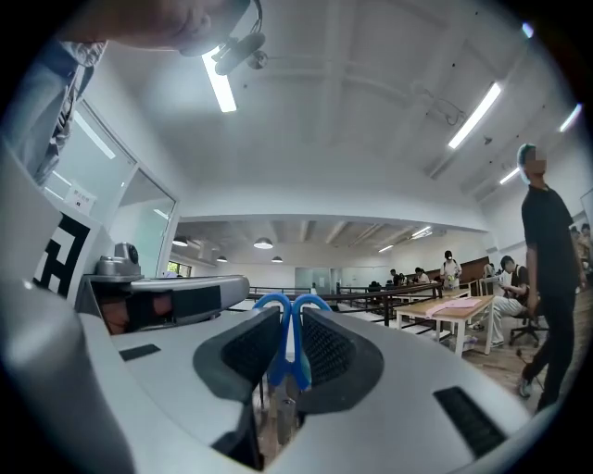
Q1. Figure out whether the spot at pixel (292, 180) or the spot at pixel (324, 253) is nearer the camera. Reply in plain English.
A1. Depth-wise, of the spot at pixel (324, 253) and the spot at pixel (292, 180), the nearer is the spot at pixel (292, 180).

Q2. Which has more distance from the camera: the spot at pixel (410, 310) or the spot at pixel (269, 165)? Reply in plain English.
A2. In terms of distance to the camera, between the spot at pixel (269, 165) and the spot at pixel (410, 310) the larger belongs to the spot at pixel (269, 165).

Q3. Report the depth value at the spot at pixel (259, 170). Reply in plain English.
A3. The spot at pixel (259, 170) sits 2.43 m from the camera.

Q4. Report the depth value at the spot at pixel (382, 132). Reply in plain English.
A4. By my estimate, the spot at pixel (382, 132) is 2.08 m from the camera.

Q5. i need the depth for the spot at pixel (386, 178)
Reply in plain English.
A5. From where the picture was taken, the spot at pixel (386, 178) is about 2.45 m away.

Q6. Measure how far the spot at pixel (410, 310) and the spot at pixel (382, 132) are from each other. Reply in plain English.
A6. The real-world distance between the spot at pixel (410, 310) and the spot at pixel (382, 132) is approximately 3.09 m.

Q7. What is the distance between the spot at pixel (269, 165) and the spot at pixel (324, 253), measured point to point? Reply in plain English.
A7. The Euclidean distance from the spot at pixel (269, 165) to the spot at pixel (324, 253) measures 5.46 m.

